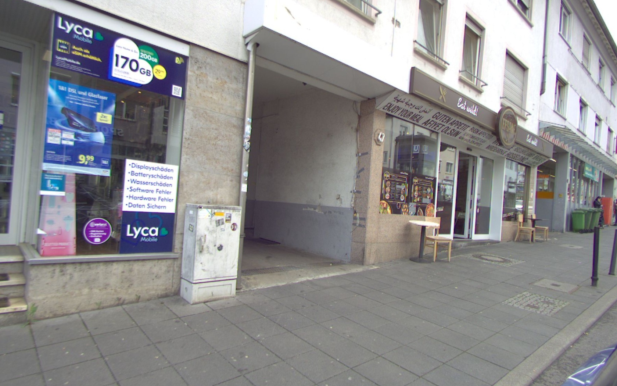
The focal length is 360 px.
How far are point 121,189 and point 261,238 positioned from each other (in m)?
5.29

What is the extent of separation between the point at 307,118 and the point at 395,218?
281cm

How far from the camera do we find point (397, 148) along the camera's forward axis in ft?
32.7

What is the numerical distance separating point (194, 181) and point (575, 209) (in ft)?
59.8

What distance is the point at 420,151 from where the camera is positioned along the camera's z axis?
951 cm

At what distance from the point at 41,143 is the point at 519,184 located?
508 inches

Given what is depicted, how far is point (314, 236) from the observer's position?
7677 mm

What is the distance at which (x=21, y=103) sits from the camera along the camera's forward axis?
3.91 meters

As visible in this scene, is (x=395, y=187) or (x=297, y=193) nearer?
(x=395, y=187)

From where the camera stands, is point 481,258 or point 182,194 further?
point 481,258

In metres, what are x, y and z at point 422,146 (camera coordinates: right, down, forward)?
(2.88, -1.13, 9.47)

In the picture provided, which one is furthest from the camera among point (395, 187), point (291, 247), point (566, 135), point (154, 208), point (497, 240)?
point (566, 135)

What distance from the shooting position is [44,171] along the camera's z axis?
333cm

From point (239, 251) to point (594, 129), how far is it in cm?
2017

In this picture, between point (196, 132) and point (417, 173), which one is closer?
point (196, 132)

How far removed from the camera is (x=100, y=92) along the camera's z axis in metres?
3.65

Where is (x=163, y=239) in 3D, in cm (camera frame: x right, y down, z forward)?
(-169, 52, 414)

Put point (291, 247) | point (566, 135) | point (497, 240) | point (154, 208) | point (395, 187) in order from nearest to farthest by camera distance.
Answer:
1. point (154, 208)
2. point (395, 187)
3. point (291, 247)
4. point (497, 240)
5. point (566, 135)

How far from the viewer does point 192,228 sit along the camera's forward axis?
4154 millimetres

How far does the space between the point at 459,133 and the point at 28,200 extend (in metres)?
8.57

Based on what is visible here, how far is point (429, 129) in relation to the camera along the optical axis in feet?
28.6

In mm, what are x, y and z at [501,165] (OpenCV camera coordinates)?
(5825, -785, 11418)

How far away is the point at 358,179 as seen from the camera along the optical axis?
693 cm
